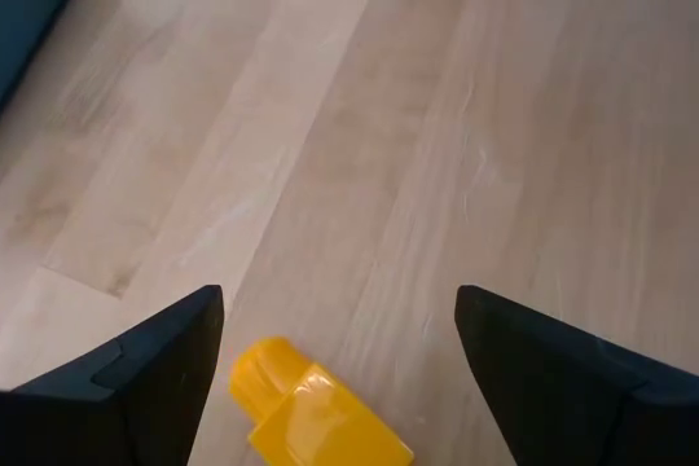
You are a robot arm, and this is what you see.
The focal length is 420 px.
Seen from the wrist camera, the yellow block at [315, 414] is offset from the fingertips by 0.5cm to the left.
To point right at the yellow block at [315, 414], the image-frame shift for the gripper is down.
